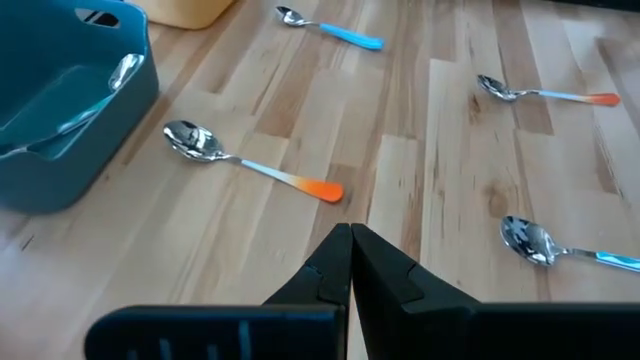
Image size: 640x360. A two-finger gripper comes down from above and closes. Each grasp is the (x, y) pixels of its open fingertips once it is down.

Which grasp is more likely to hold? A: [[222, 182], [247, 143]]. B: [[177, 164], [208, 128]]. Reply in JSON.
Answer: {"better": "B", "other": "misses"}

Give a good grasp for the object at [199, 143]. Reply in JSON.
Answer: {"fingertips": [[174, 170], [210, 123]]}

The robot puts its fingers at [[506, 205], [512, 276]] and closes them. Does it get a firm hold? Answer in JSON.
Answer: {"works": true}

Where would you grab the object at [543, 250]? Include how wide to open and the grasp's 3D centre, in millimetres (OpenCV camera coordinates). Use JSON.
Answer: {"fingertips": [[505, 203], [517, 281]], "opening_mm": 69, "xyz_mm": [152, 46, 259]}

